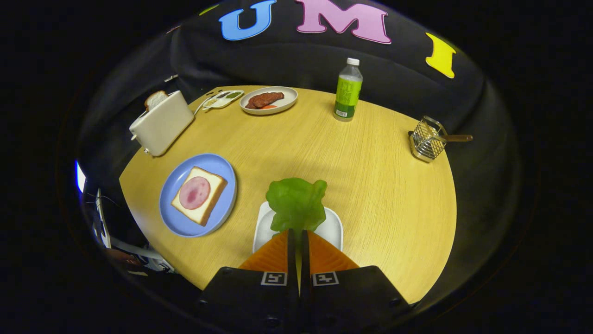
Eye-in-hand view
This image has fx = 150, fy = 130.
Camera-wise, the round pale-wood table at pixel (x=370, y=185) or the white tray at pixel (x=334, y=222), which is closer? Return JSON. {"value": "white tray"}
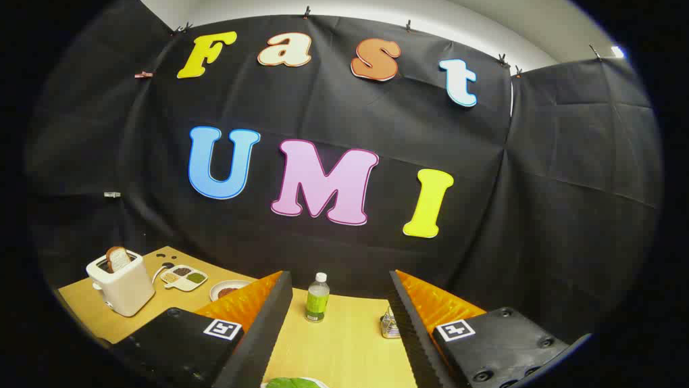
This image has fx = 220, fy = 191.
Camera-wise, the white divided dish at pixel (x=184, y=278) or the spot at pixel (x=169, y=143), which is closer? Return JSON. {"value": "white divided dish at pixel (x=184, y=278)"}
